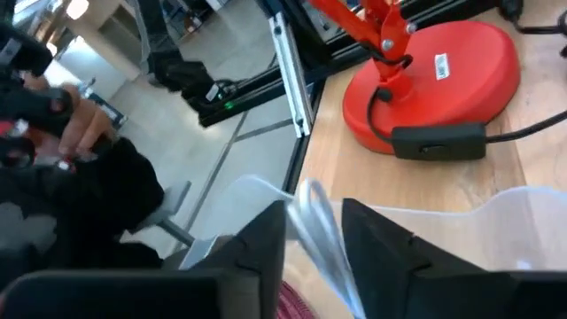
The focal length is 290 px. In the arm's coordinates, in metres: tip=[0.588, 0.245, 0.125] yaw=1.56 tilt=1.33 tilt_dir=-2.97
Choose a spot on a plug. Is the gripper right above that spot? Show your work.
Plug: at (512, 14)
Spot straight below the gripper: (416, 316)
Gap right in the image ≈ 0.171 m
Gap up in the image ≈ 0.201 m
Image right, in the arm's axes = (cos(yaw), sin(yaw)) = (cos(1.56), sin(1.56)) = (0.011, 1.000)
Image up, in the arm's axes = (-sin(yaw), cos(yaw)) = (-1.000, 0.011)
Move = gap right * image right + gap up * image up = 0.171 * (0.011, 1.000) + 0.201 * (-1.000, 0.011) = (-0.199, 0.173) m
New position = tip + move = (0.588, 0.245) + (-0.199, 0.173) = (0.389, 0.418) m
Length of the move = sqrt((-0.199)^2 + 0.173^2) = 0.264 m
Lined up (within 0.02 m)? 0.264 >= 0.02, so no
